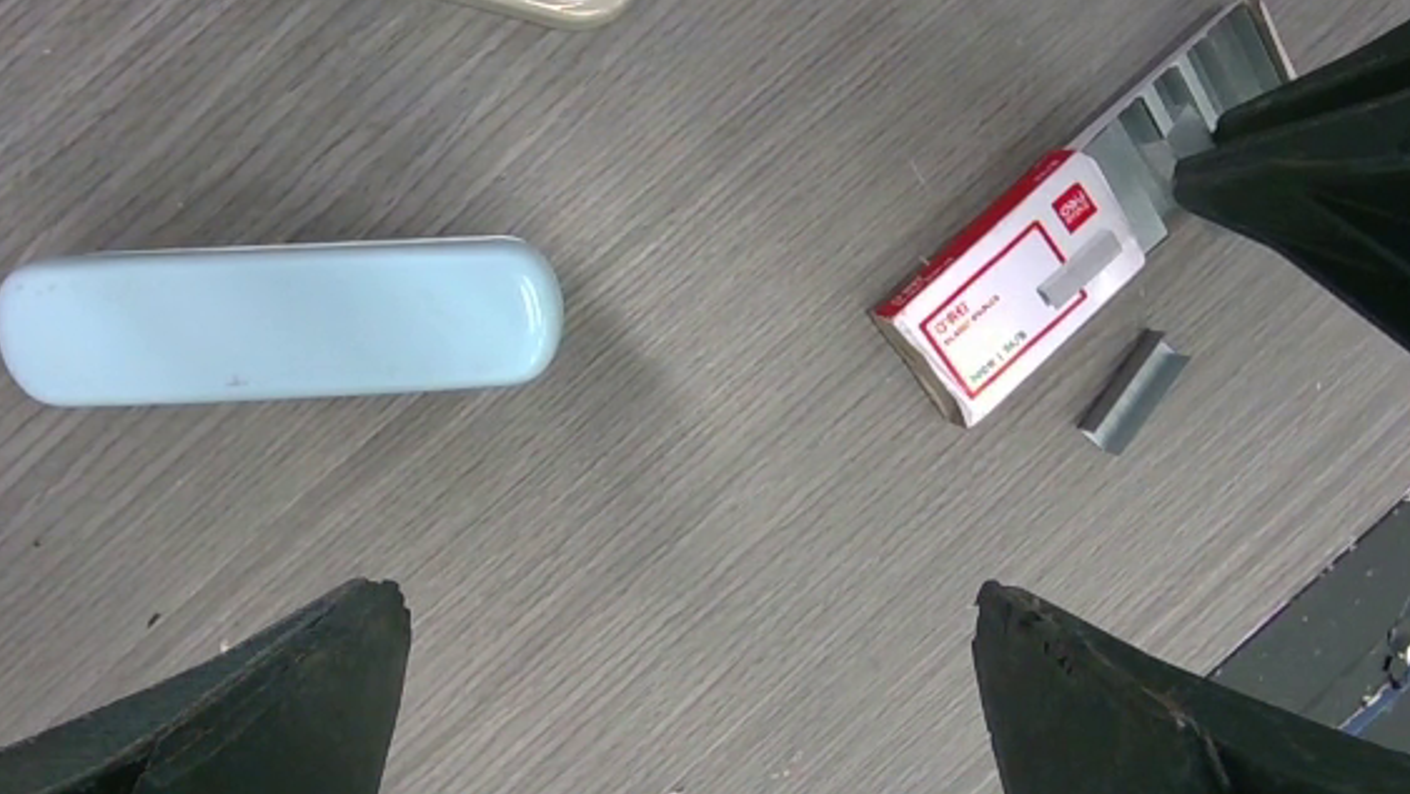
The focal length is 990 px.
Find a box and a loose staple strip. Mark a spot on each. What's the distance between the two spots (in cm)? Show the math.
Box: at (1020, 289), depth ~ 25.9 cm
Loose staple strip: at (1133, 389), depth ~ 28.6 cm
Gap across the image ~ 4.8 cm
Depth gap = 28.6 - 25.9 = 2.7 cm
Total distance = sqrt(gap across the image**2 + depth gap**2) = sqrt(4.8**2 + 2.7**2) = 5.5 cm
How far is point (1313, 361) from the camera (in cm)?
30.5
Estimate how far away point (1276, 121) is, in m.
0.22
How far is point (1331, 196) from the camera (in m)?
0.21
